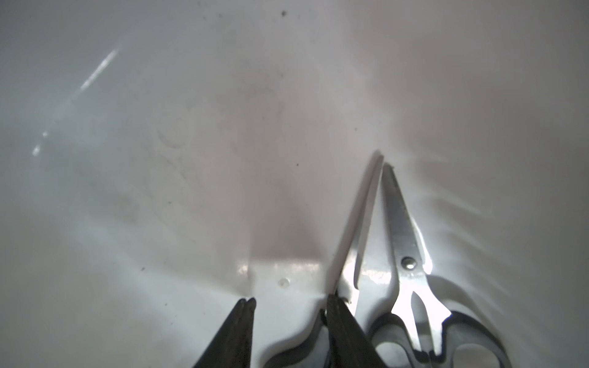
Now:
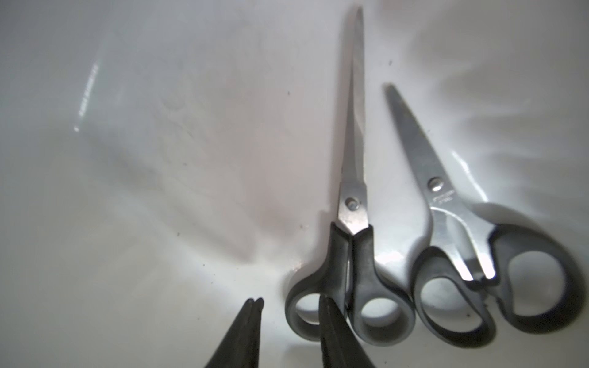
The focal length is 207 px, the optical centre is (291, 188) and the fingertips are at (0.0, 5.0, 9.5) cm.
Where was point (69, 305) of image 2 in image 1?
out of view
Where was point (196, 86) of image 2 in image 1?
[201, 130]
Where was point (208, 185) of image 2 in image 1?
[191, 226]
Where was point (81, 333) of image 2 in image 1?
out of view
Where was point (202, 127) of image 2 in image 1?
[199, 171]
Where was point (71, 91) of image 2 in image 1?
[56, 98]
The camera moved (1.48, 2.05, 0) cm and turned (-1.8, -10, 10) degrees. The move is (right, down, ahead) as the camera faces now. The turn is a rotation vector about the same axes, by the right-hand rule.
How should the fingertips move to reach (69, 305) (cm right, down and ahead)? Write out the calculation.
In image 1: out of view, so can't triangulate
Estimated depth ~ 8.3 cm
Right of the camera ~ -9.0 cm
Down from the camera ~ 4.4 cm
From the fingertips = (right, down, depth) - fingertips = (-9.0, 4.4, 8.3) - (0.0, 5.0, 9.5) = (-9.0, -0.6, -1.2) cm
If I closed now, would that point be between the fingertips? no
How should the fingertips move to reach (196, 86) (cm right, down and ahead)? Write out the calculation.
In image 1: (201, 130)
Lens distortion: small
Without the rotation = (201, 130) rotated by (1.8, 10, -10) degrees = (232, 139)
Shift in y = 139 - 86 = 53 px
Pixels from centre = 139 - 188 = -49 px
Depth = (focal length * move down - pixels from centre * move ahead) / shift = (207 * 2.05 - (-49) * 0) / 53 = (424.35 - 0) / 53 = 424.35 / 53 = 8.0 cm
Right of the camera ~ -3.7 cm
Down from the camera ~ -3.7 cm
From the fingertips = (right, down, depth) - fingertips = (-3.7, -3.7, 8.0) - (0.0, 5.0, 9.5) = (-3.7, -8.7, -1.5) cm
If I closed now, would that point be between the fingertips? no
